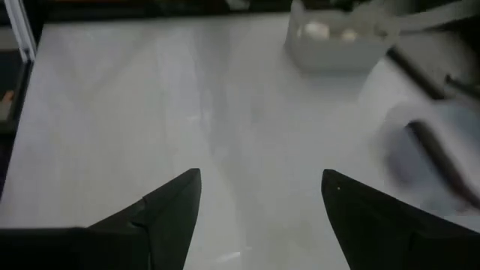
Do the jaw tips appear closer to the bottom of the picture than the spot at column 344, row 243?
No.

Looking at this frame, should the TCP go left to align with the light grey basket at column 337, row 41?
No.

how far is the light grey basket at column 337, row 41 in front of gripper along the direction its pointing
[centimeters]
36.6

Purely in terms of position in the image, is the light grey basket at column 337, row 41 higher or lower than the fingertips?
Higher.

